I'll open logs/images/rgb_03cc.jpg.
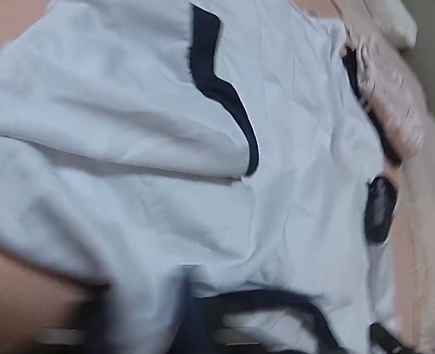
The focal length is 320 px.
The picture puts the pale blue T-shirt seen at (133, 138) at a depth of 11.2 centimeters.
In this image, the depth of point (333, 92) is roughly 34.7 centimeters.
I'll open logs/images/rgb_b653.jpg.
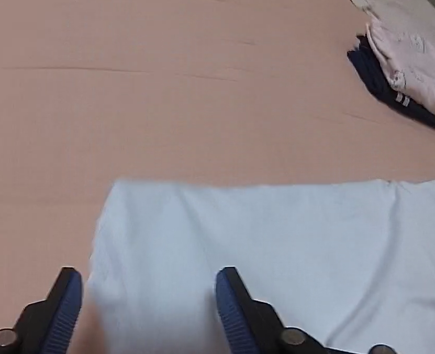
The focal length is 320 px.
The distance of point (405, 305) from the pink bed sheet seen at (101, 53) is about 32.0 centimeters.
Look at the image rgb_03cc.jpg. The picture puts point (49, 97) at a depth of 9.6 centimeters.
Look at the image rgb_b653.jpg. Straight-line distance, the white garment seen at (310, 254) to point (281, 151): 8.9 centimeters.
